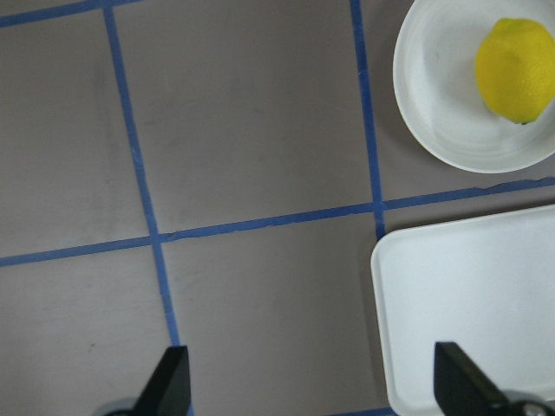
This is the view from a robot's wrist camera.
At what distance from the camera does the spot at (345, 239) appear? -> 42.5 centimeters
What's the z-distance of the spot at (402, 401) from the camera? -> 45.7 centimeters
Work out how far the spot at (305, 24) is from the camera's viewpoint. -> 38.6 centimeters
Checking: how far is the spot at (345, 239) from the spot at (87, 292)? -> 28.8 centimeters
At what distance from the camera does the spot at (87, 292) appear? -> 44.0 centimeters
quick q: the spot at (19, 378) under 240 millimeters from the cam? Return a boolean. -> false
